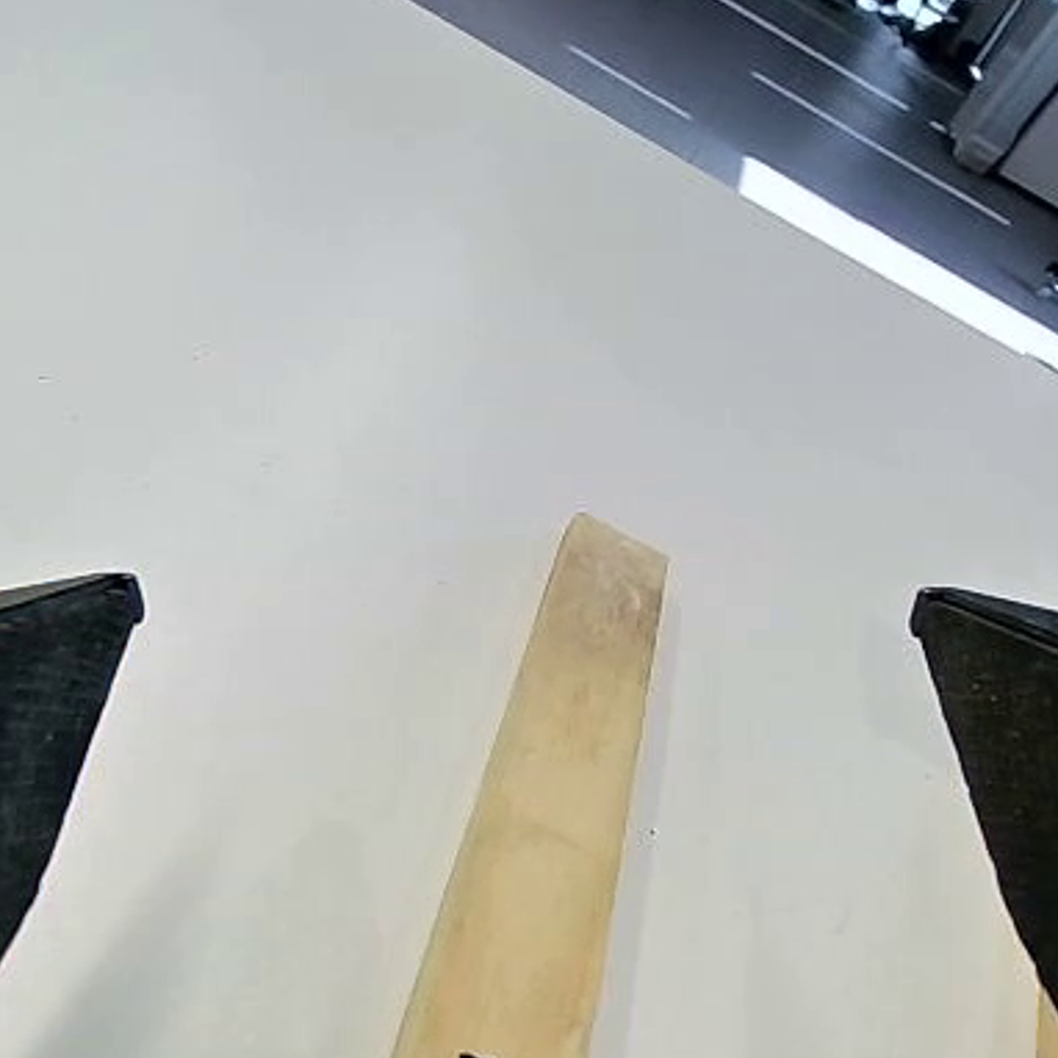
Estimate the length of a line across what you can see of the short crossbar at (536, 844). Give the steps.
Physical span ≈ 2.7 cm
Endpoints: (468, 823), (618, 870)
Apparent span = √((618 - 468)² + (870 - 823)²) = 157 px
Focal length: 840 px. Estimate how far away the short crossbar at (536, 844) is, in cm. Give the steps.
Depth = focal length × physical span / apparent span = 840 × 2.7 / 157 = 14.4 cm
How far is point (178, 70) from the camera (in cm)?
28.6
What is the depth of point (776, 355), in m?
0.332
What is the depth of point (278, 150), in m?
0.278
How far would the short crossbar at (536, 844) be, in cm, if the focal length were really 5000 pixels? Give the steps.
Depth = focal length × physical span / apparent span = 5000 × 2.7 / 157 = 86.0 cm
